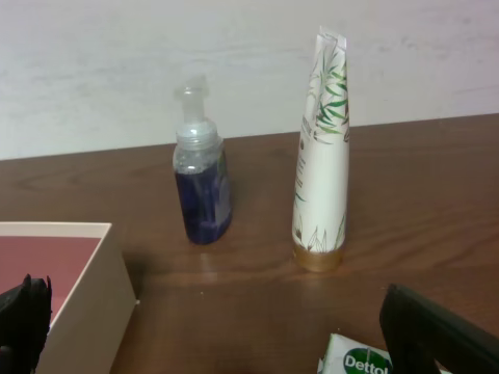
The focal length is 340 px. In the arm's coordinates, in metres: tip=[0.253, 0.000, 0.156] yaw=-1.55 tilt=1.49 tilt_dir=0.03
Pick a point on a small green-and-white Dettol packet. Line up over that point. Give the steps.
Small green-and-white Dettol packet: pixel (352, 357)
Going straight down, the gripper lands: below the picture
Offset right in the picture ≈ 0.069 m
Offset up in the picture ≈ 0.069 m
Picture right, in the arm's axes = (cos(yaw), sin(yaw)) = (cos(-1.55), sin(-1.55)) = (0.021, -1.000)
Picture up, in the arm's axes = (-sin(yaw), cos(yaw)) = (1.000, 0.021)
Move = offset right × picture right + offset up × picture up = 0.069 × (0.021, -1.000) + 0.069 × (1.000, 0.021) = (0.070, -0.068) m
Goal = tip + move = (0.253, 0.000) + (0.070, -0.068) = (0.323, -0.068) m
Distance to move = √(0.070² + (-0.068)²) = 0.098 m
Lined up before the move (within 0.02 m)? 0.098 ≥ 0.02, so no
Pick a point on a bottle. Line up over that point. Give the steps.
Bottle: pixel (200, 160)
Going straight down, the gripper lands: below the picture
Offset right in the picture ≈ -0.023 m
Offset up in the picture ≈ 0.231 m
Picture right, in the arm's axes = (cos(yaw), sin(yaw)) = (cos(-1.55), sin(-1.55)) = (0.021, -1.000)
Picture up, in the arm's axes = (-sin(yaw), cos(yaw)) = (1.000, 0.021)
Move = offset right × picture right + offset up × picture up = -0.023 × (0.021, -1.000) + 0.231 × (1.000, 0.021) = (0.231, 0.028) m
Goal = tip + move = (0.253, 0.000) + (0.231, 0.028) = (0.484, 0.028) m
Distance to move = √(0.231² + 0.028²) = 0.233 m
Lined up before the move (within 0.02 m)? 0.233 ≥ 0.02, so no
